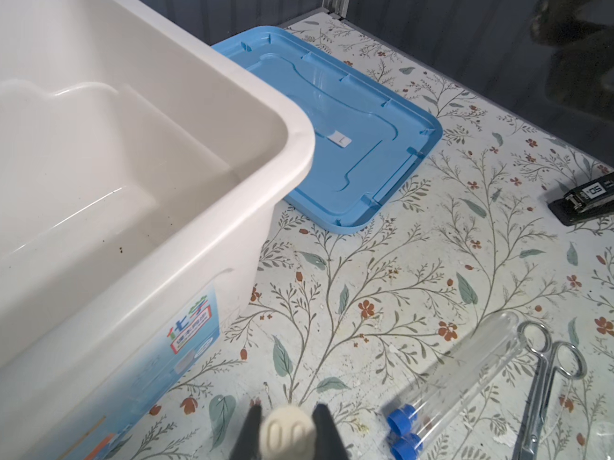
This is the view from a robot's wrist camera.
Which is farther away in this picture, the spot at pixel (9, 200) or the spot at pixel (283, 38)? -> the spot at pixel (283, 38)
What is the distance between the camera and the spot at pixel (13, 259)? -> 10.1 in
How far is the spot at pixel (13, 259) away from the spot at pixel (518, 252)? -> 19.5 in
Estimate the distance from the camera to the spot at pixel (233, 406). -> 9.1 in
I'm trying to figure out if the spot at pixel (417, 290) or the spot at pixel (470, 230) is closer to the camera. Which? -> the spot at pixel (417, 290)
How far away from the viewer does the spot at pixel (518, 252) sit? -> 14.1 in
